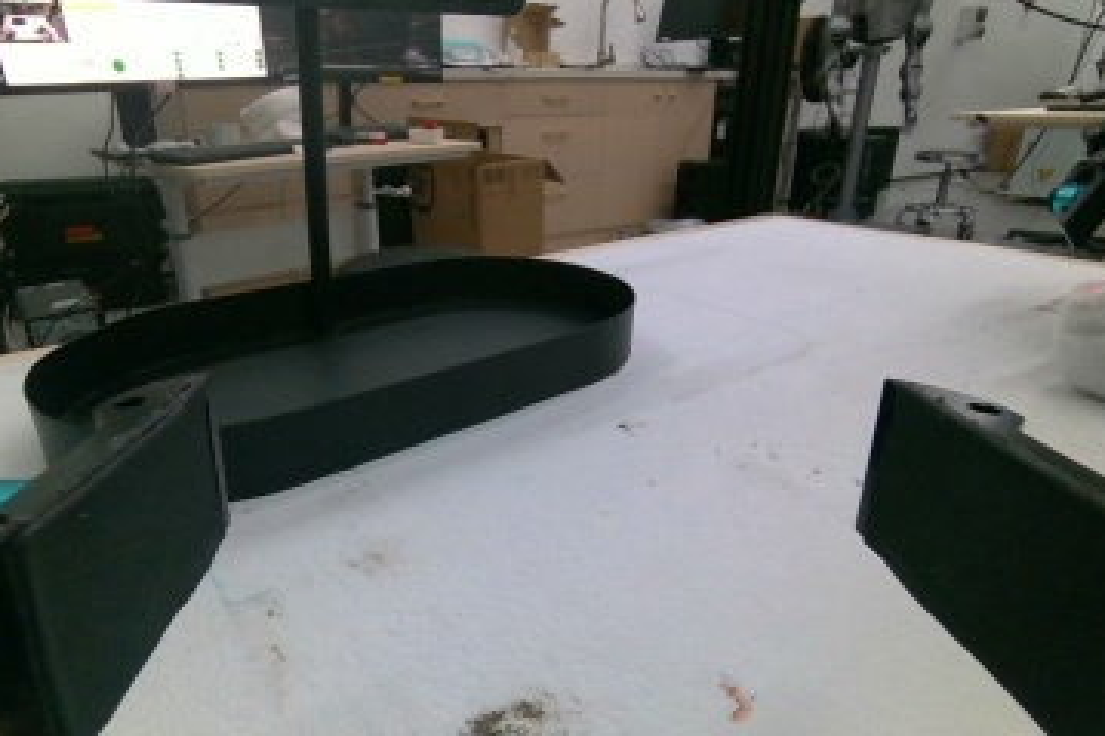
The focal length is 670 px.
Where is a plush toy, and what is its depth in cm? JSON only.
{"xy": [1091, 327], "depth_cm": 29.6}
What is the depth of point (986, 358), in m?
0.347
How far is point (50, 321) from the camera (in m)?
1.441
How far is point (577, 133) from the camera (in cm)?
289.6
